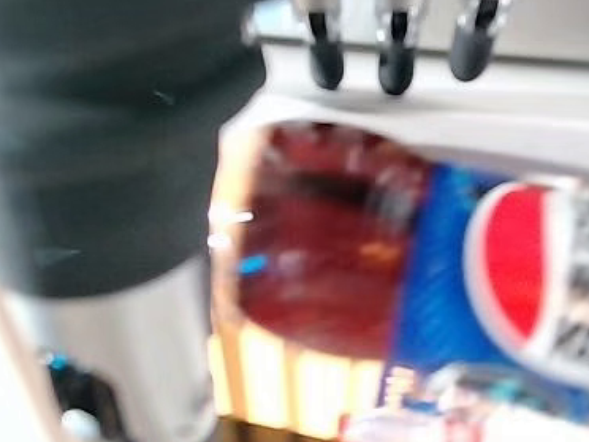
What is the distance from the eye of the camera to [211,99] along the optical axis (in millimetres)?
59

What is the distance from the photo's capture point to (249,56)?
0.201 feet

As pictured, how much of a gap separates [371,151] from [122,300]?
0.084 meters

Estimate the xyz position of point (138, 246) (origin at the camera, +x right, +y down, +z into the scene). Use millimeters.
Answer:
(-19, 3, 64)

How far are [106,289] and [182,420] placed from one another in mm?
29

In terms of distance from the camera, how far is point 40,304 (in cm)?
6.7

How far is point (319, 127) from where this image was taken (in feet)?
0.446

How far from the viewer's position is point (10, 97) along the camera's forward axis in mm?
51

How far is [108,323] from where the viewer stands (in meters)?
0.069

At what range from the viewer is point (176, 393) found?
79mm

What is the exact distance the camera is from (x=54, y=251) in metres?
0.061

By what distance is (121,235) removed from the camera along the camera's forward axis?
2.44 inches

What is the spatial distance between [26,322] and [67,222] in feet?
0.065

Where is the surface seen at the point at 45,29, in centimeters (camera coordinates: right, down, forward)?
(-2.3, -1.7, 4.7)

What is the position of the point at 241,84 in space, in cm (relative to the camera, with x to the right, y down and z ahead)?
(-0.6, -1.7, 6.1)

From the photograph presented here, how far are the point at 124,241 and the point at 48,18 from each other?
0.026 m
